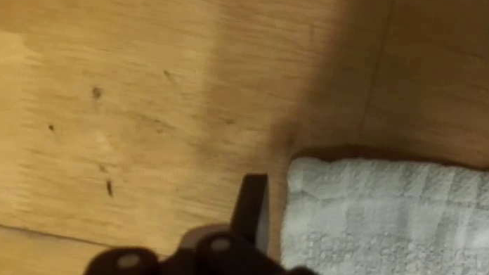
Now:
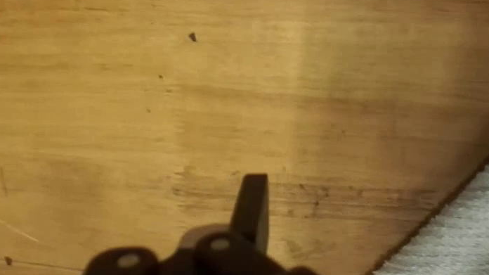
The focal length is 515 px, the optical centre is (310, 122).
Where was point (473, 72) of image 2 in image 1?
out of view
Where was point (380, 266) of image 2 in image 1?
out of view
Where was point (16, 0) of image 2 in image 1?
out of view
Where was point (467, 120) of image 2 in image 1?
out of view
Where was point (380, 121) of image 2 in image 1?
out of view
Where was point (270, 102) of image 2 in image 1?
out of view
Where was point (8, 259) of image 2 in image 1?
out of view
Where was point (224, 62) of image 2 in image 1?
out of view
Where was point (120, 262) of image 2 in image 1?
on the gripper
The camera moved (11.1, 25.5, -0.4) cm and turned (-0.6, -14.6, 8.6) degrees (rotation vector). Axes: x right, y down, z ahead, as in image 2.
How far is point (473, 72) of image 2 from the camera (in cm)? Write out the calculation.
In image 1: out of view, so can't triangulate
Depth by eye ≈ 22.4 cm
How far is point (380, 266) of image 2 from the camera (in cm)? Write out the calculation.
In image 1: out of view, so can't triangulate
Depth by eye ≈ 25.4 cm
